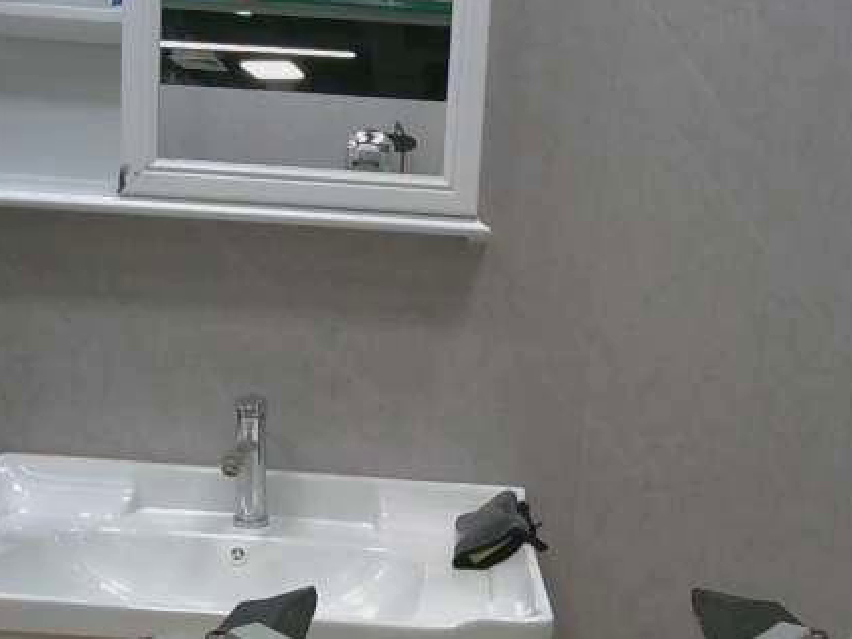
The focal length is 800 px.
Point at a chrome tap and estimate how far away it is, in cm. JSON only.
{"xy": [244, 461], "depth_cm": 110.5}
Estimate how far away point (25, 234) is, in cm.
114.3
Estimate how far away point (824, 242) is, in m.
1.134
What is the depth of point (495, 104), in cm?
111.4
